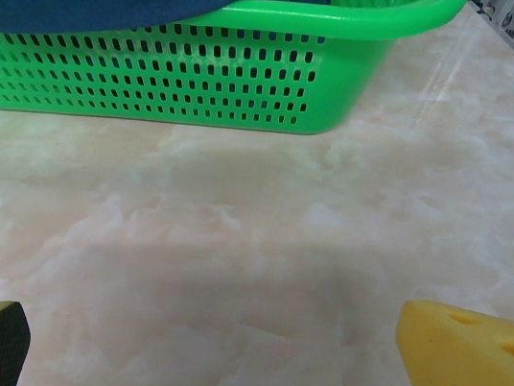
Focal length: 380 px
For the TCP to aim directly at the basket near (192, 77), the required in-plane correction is 0.010 m left and 0.033 m up.
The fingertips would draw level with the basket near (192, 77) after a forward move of 0.137 m.
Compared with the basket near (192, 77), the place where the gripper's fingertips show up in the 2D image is lower.
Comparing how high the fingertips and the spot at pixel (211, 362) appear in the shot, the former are higher.
